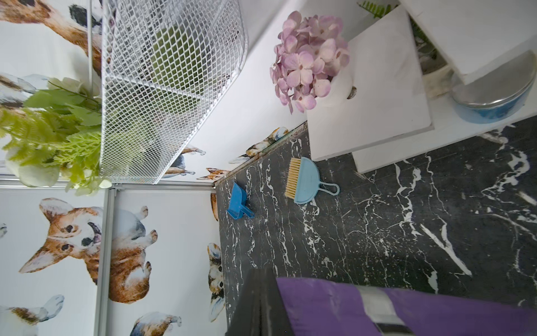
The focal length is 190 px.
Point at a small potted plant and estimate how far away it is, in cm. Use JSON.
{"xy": [312, 53], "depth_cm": 19.8}
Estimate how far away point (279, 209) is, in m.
0.58
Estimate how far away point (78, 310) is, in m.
0.58
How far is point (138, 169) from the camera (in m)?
0.35
